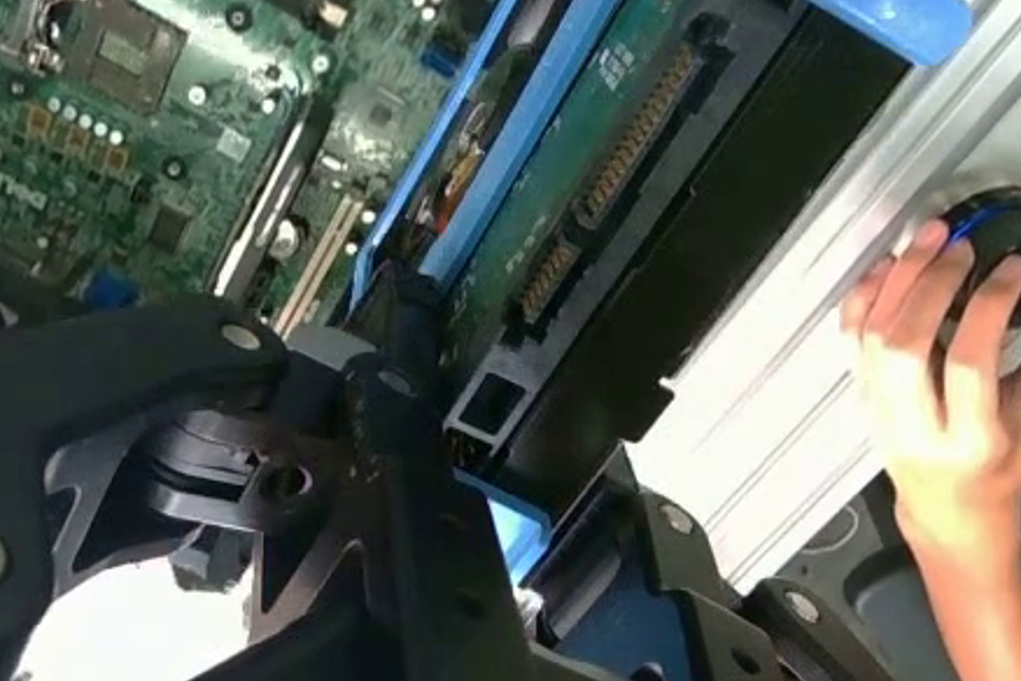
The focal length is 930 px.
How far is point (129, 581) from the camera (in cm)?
59.5
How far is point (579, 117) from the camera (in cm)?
12.3
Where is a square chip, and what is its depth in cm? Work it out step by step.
Pixel: (127, 52)
Edge pixels: (80, 28), (168, 74)
Span in pixels = sqrt((168 - 80)^2 + (74 - 28)^2) = 99 px
Physical span ≈ 4.1 cm
Depth = focal length * physical span / span in pixels = 930 * 4.1 / 99 = 38.5 cm
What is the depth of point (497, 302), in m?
0.124
